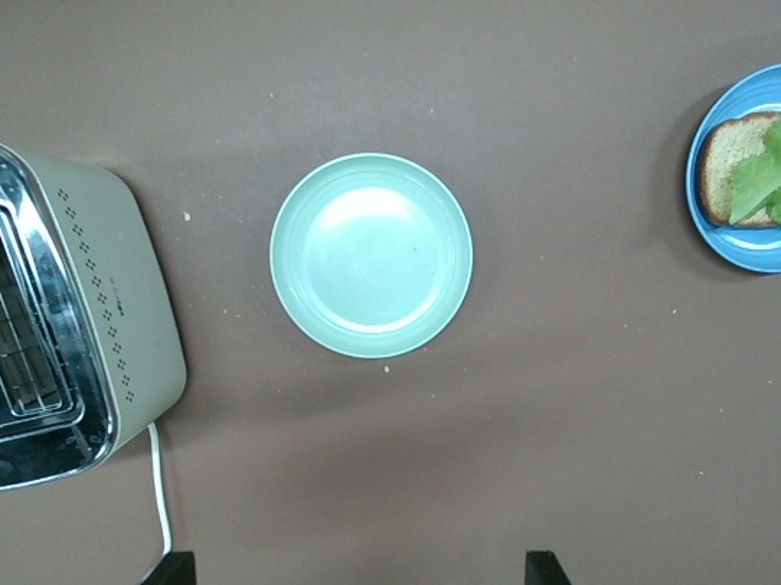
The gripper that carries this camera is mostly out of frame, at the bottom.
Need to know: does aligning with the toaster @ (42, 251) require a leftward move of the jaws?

Yep

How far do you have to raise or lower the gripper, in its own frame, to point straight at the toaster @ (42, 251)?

0.112 m up

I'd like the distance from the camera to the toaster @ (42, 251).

0.384 m

